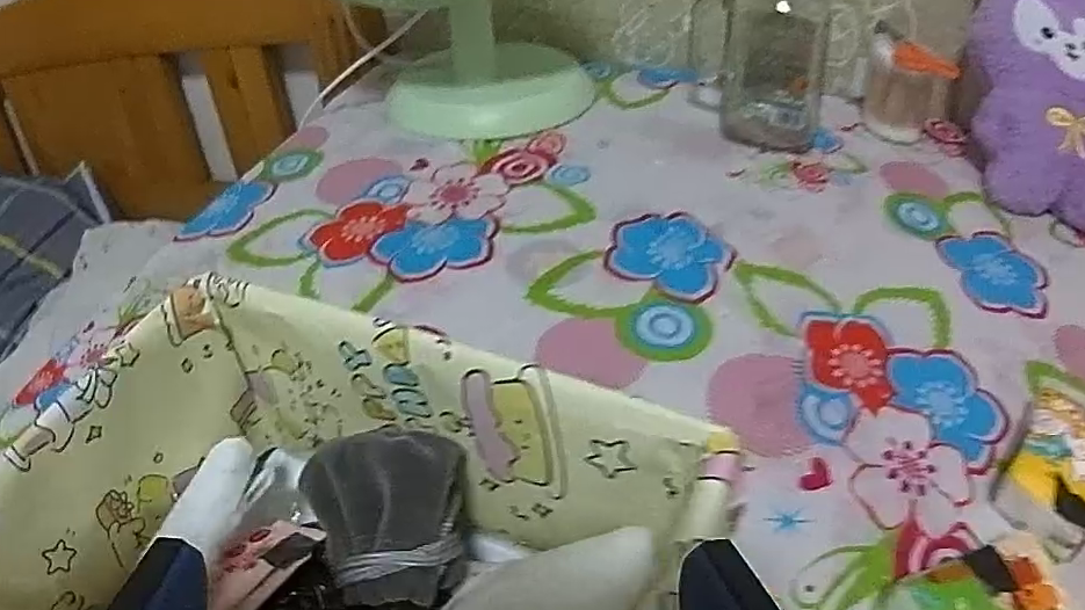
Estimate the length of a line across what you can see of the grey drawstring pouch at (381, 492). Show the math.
True size: about 5.2 cm
Endpoints: (381, 429), (383, 604)
Size in the image = sqrt((383 - 381)^2 + (604 - 429)^2) = 175 px
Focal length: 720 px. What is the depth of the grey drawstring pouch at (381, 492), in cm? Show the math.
Distance from the camera = focal length * true size / size in the image = 720 * 5.2 / 175 = 21.4 cm
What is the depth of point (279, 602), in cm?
22.0
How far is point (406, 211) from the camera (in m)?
0.452
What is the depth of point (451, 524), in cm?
21.3
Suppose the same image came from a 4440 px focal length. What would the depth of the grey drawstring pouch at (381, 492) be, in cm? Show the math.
Distance from the camera = focal length * true size / size in the image = 4440 * 5.2 / 175 = 131.9 cm
